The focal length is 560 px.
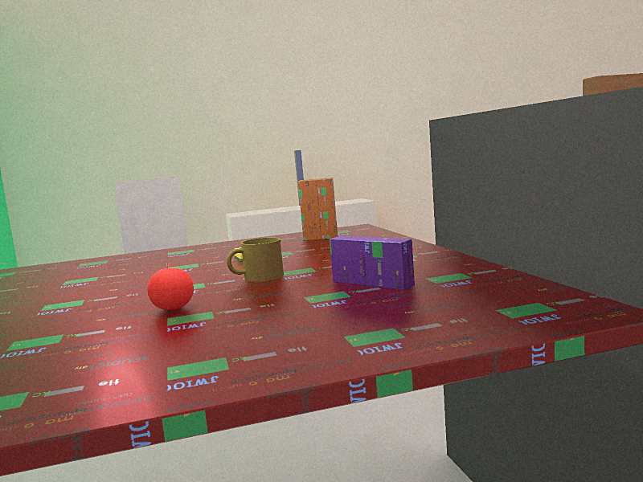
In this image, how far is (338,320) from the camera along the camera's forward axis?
86.7 cm

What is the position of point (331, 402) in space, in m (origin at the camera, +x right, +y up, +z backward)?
(0.011, -0.184, -0.639)

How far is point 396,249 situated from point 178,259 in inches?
28.78

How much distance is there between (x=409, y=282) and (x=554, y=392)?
67.0cm

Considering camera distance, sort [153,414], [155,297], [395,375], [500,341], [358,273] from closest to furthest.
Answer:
[153,414]
[395,375]
[500,341]
[155,297]
[358,273]

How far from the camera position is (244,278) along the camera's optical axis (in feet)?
3.976

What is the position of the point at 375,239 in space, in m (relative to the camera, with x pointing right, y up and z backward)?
(0.101, 0.002, -1.045)

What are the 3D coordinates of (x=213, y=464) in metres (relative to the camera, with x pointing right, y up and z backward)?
(-0.421, -0.871, -2.184)

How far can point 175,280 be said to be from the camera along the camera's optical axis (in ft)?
3.218

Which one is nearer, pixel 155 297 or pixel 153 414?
pixel 153 414

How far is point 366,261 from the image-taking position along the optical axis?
105.1cm

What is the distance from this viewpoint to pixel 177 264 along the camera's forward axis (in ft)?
4.750

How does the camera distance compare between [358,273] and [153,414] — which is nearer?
[153,414]

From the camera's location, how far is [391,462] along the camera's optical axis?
209.4 centimetres

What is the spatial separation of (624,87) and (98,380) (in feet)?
6.724

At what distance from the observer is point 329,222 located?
1.640 metres

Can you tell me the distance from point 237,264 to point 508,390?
0.879 metres

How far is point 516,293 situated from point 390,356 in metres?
0.329

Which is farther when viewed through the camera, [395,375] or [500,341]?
[500,341]

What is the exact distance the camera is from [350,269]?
1082 mm

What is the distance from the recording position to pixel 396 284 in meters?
1.017

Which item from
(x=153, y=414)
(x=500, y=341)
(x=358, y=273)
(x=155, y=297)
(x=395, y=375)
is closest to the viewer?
(x=153, y=414)

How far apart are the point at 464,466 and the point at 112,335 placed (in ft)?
4.985
